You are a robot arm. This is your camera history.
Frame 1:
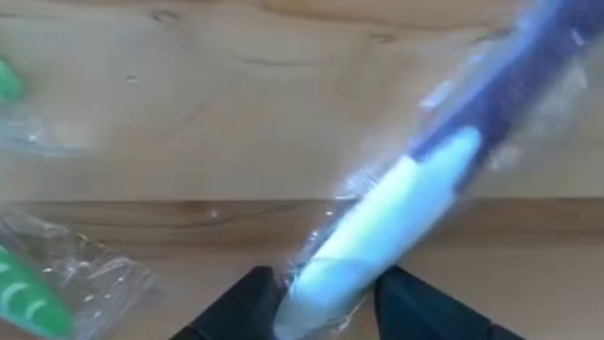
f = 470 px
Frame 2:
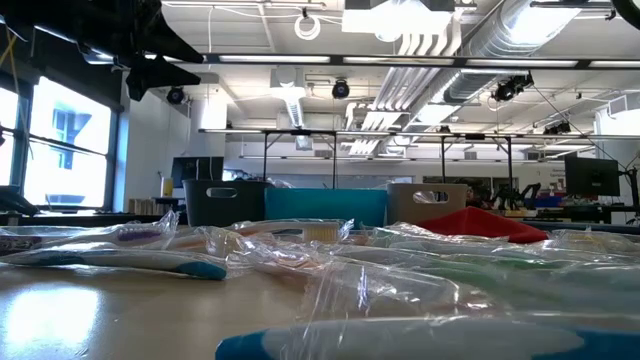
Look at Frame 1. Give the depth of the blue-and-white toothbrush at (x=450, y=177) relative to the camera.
8.5 cm
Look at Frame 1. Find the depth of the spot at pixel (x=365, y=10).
8.0 cm
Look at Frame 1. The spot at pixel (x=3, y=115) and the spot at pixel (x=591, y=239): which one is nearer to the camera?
The spot at pixel (x=3, y=115)
